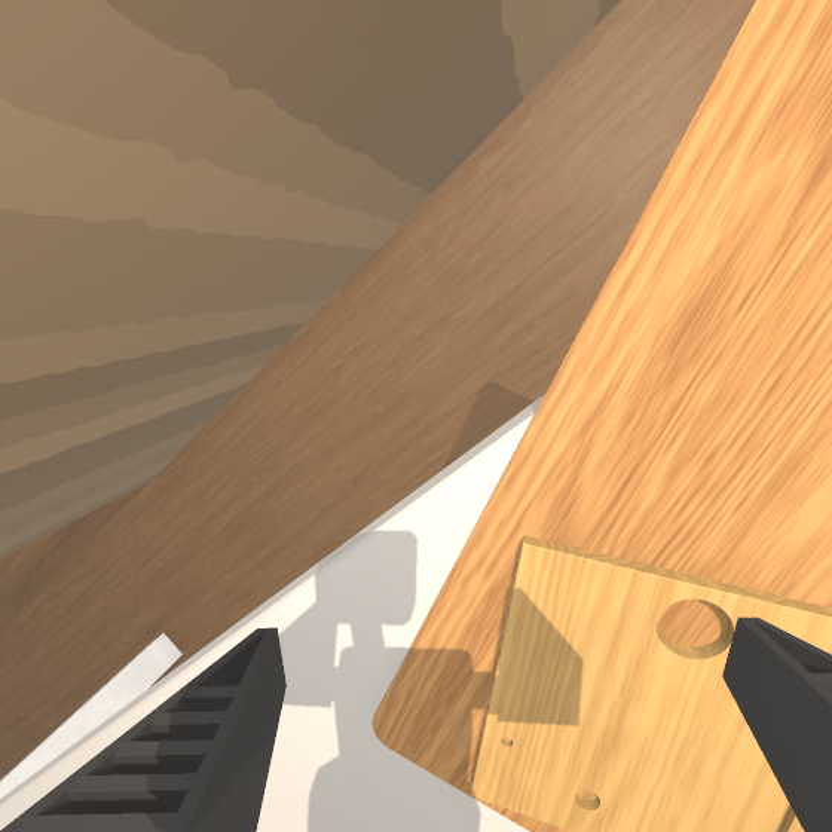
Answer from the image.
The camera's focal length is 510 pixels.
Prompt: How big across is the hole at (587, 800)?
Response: 1.2 cm

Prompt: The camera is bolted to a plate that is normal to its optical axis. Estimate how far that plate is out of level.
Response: 22 degrees

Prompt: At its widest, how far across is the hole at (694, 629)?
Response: 3.0 cm

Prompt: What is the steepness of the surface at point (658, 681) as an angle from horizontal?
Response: 0 degrees

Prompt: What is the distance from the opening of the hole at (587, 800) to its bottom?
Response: 0.5 cm

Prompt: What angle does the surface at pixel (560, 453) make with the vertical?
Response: 90 degrees

